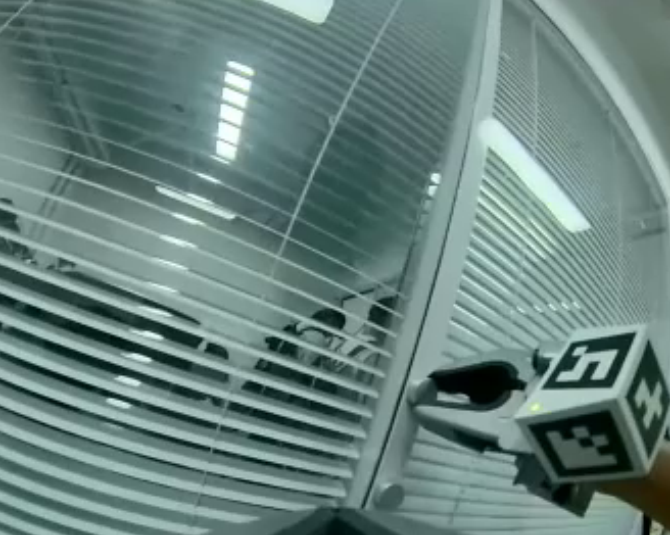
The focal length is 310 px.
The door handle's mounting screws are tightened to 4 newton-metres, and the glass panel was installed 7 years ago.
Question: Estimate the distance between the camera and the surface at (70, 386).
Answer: 20.2 cm.

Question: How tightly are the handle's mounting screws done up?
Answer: 4 newton-metres

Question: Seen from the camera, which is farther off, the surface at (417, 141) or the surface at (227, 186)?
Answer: The surface at (417, 141).

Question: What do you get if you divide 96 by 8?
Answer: 12

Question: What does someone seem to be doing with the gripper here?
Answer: A gripper seems to be grasping a handle on a door or window frame, perhaps to open or close it.

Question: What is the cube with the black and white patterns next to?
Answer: It is next to the gripper's jaws, in front of the blinds on the right.

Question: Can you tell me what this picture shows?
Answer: A gripper with a marker-covered cube reaches to a handle on a pale frame, beside glass panels with horizontal blinds and reflected ceiling lights.

